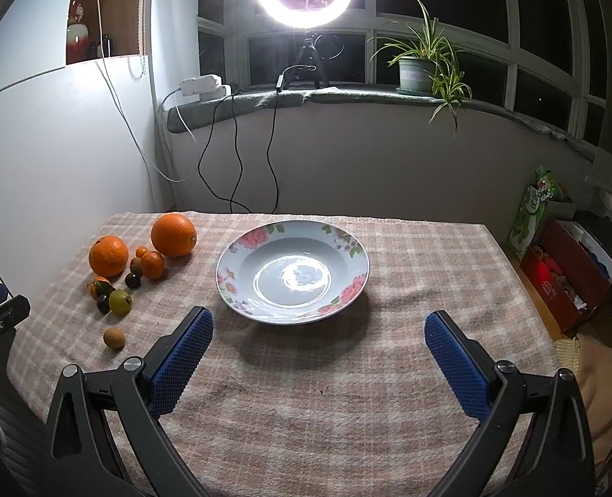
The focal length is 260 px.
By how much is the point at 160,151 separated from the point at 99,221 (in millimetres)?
322

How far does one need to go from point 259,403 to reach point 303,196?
1.986 feet

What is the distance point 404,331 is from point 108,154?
71.3 centimetres

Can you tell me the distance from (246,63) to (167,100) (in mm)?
751

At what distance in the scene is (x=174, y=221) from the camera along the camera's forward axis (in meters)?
0.341

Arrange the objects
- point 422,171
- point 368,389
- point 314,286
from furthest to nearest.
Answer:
point 422,171, point 314,286, point 368,389

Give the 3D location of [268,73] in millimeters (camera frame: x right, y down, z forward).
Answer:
(-218, -974, 1183)

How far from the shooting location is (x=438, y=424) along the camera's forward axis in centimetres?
16.0

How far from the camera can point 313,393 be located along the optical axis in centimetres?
20.1

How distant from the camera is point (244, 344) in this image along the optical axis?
0.244m

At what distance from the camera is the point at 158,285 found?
12.52 inches

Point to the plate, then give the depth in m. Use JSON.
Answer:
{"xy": [232, 250], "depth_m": 0.323}

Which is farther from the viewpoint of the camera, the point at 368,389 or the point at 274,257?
the point at 274,257

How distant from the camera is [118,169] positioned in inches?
20.35

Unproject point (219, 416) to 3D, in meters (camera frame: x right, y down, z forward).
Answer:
(-0.077, 0.148, 0.181)

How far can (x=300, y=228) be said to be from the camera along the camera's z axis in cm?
36.2

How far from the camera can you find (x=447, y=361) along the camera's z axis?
8.2cm

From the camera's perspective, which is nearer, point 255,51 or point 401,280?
point 401,280
